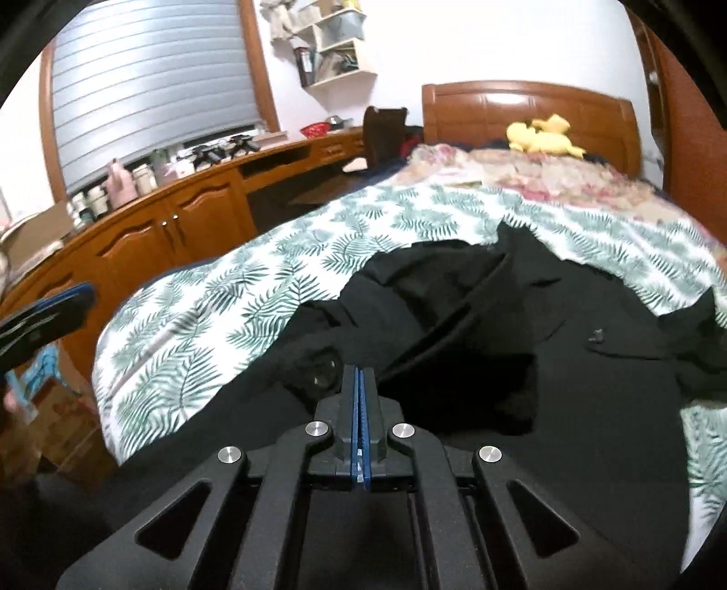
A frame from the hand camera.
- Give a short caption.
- Black garment spread on a bed
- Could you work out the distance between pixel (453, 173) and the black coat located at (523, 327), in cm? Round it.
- 110 centimetres
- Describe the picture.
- A gripper is in front of a dark garment laid on a bed with leaf-print bedding, in a bedroom with wooden cabinets and a window with closed blinds.
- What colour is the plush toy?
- Yellow
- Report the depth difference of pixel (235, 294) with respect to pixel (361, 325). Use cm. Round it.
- 16 centimetres
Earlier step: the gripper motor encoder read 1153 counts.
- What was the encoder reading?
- The encoder read 1153 counts.
